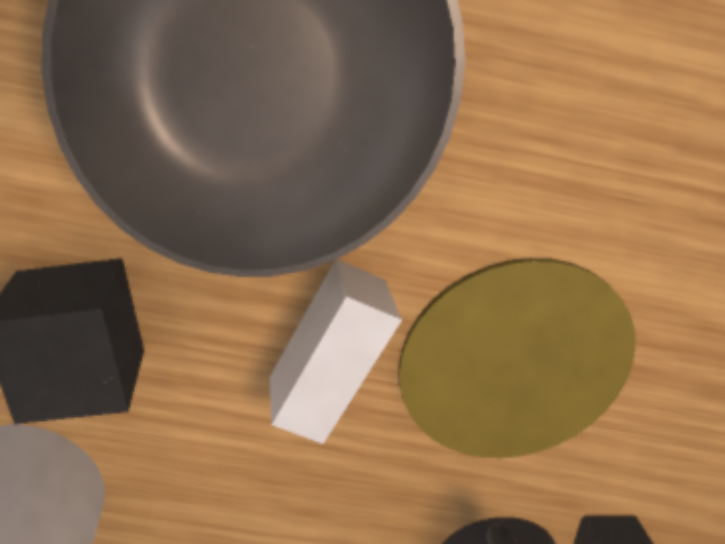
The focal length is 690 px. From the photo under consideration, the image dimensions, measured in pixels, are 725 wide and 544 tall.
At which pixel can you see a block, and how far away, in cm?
(332, 352), 26.6 cm

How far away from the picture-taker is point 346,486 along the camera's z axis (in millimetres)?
342

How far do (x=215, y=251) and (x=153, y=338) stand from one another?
0.208 feet

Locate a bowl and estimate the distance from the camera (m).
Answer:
(252,55), 0.246 m

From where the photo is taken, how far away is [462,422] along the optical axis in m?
0.329

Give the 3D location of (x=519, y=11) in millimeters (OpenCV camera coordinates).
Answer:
(53, -91, 259)

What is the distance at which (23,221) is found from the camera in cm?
26.1

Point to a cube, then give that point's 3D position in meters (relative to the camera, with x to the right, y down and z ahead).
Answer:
[65, 342], at (-0.108, 0.026, 0.236)

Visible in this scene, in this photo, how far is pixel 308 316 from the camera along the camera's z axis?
0.291m

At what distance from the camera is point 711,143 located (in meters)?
0.292

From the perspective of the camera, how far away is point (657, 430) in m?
0.352

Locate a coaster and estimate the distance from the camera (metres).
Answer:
(517, 358), 0.318 metres

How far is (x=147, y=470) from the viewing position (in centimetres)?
32.1

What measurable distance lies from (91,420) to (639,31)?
0.902 feet

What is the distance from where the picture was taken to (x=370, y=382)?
31.7cm

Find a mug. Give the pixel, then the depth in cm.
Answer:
(7, 526), 24.8 cm

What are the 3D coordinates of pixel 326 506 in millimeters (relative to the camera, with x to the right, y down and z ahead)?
(-19, 120, 346)
